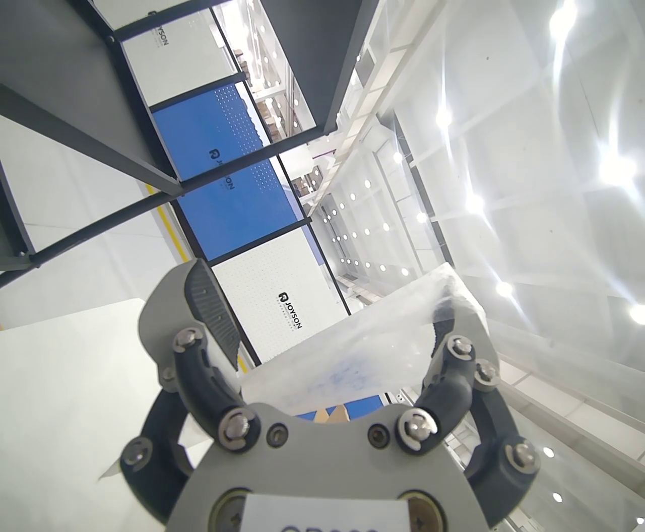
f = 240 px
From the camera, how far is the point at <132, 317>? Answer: 396 mm.
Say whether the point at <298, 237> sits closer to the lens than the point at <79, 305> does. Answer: Nope.
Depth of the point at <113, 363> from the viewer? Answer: 321 mm.
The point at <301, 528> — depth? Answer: 46 mm.
